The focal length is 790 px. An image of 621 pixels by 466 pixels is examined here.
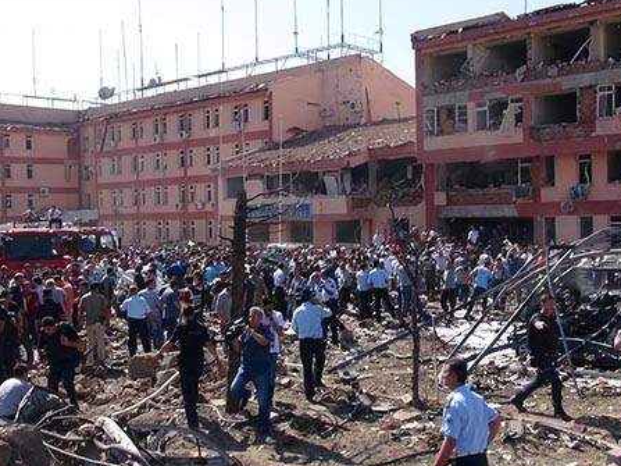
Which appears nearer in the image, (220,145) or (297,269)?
(297,269)

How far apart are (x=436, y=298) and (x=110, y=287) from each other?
9.13 meters

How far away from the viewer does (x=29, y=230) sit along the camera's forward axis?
2791 centimetres

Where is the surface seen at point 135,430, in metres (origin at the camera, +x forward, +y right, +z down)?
(7.84, -1.74, 1.96)

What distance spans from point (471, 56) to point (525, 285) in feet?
61.9

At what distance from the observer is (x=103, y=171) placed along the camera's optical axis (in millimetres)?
55118

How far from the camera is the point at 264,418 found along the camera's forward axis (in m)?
9.90

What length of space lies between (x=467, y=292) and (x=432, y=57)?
17305 mm

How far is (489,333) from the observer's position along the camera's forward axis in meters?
16.5

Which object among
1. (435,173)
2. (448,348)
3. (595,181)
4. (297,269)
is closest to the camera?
(448,348)

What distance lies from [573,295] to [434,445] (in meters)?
7.06

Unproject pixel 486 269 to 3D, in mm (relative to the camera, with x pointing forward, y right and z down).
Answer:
(19777, 4448, 910)

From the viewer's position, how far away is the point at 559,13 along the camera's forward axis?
97.4ft

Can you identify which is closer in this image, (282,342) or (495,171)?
(282,342)

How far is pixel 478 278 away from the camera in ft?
63.3

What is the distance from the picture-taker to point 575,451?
28.8 ft

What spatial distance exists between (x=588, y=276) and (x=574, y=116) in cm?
1864

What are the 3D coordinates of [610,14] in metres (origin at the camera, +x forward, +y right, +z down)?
(28.37, 10.86, -7.90)

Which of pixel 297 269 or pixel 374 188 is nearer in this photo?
pixel 297 269

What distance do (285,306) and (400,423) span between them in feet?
30.0

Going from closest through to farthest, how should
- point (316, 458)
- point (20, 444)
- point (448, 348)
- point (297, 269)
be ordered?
point (20, 444) < point (316, 458) < point (448, 348) < point (297, 269)

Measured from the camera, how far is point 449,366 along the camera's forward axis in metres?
6.05

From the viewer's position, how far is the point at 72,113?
59.9 meters
